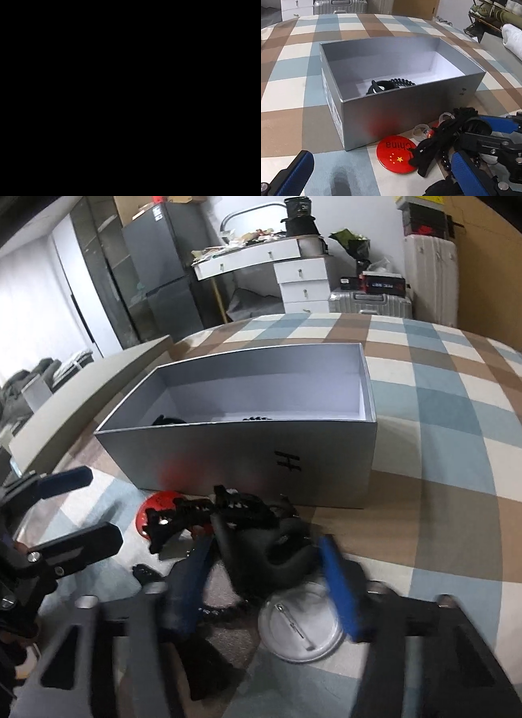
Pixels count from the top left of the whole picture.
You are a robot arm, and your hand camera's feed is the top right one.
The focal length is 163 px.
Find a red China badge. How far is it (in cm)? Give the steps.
Location: (398, 156)
Edges: (376, 155), (412, 154)
Size in pixels = √((412 − 376)² + (155 − 154)²) = 36 px
Physical size ≈ 3.4 cm
Depth = focal length × physical size / size in pixels = 163 × 3.4 / 36 = 15.4 cm
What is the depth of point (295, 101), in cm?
18.2
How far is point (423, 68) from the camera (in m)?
0.243
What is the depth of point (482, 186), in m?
0.064
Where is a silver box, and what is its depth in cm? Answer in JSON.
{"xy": [408, 116], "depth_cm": 15.4}
